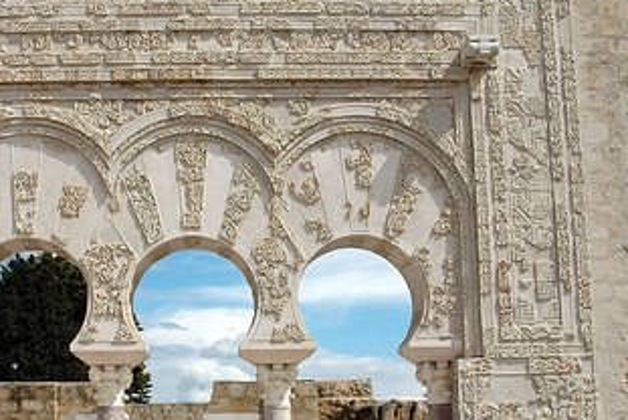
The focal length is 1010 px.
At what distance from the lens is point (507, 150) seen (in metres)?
9.16

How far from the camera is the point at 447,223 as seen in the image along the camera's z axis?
8.94m

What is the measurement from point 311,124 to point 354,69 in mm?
615

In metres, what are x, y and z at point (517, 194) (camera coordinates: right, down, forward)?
(1.76, -0.12, 9.07)

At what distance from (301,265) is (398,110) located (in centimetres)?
166

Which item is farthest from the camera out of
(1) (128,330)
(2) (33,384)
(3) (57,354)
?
(3) (57,354)

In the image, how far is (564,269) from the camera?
8.90 metres

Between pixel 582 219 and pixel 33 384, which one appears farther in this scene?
pixel 33 384

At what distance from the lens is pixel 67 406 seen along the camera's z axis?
1212cm

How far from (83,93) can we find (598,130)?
4.54m

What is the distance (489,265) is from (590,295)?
0.90 m

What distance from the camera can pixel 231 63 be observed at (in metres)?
9.02

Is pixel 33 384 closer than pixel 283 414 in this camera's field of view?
No

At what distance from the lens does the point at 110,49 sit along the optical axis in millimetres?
9006

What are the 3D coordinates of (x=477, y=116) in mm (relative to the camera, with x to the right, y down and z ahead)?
(1422, -813, 9161)

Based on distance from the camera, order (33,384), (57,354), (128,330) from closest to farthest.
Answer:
(128,330) → (33,384) → (57,354)

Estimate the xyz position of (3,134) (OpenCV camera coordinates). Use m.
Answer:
(-2.73, -0.67, 8.79)

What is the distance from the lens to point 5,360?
27864 mm

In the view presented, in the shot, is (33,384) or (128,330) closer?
(128,330)

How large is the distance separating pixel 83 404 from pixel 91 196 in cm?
438

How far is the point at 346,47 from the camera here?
362 inches

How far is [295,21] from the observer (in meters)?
9.19

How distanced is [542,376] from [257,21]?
13.0 ft
